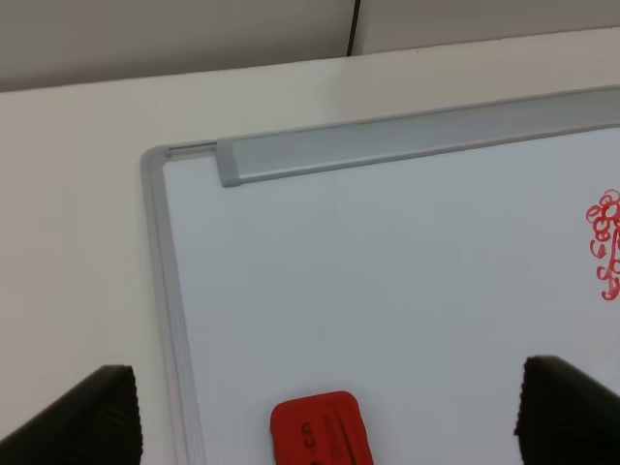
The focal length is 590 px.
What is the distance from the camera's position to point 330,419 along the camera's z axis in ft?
1.209

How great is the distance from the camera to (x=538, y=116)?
1.769 ft

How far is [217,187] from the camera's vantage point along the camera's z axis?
48.4 cm

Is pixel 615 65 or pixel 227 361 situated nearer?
pixel 227 361

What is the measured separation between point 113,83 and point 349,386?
1.124 feet

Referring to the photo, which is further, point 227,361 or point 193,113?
point 193,113

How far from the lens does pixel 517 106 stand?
0.546m

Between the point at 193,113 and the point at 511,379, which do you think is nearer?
the point at 511,379

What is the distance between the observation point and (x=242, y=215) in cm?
47.0

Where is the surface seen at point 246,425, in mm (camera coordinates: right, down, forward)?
(-41, 128, 386)

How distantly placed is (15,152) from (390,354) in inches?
13.56

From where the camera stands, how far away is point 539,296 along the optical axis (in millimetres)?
448

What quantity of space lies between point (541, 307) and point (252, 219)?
0.230 m

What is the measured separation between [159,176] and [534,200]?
0.312 metres

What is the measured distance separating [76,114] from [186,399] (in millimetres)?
275

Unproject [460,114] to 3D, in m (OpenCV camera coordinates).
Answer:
(0.138, -0.104, 0.537)

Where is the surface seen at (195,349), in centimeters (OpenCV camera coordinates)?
(-7.9, 8.3, 41.0)

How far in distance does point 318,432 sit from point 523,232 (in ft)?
0.776

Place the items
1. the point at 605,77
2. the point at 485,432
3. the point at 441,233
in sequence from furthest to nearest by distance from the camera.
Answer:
the point at 605,77, the point at 441,233, the point at 485,432

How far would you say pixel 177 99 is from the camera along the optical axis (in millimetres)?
534

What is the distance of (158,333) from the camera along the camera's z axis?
16.33 inches

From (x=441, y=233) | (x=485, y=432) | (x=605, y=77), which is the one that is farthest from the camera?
(x=605, y=77)

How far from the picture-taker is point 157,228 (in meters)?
0.460
